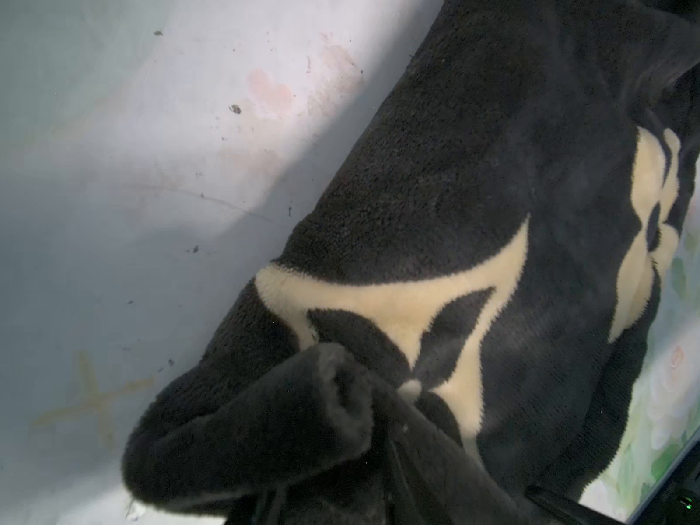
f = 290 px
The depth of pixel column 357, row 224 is 3.8 inches.
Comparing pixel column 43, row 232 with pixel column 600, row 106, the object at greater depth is pixel column 600, row 106.
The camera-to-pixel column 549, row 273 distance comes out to 5.5 inches.
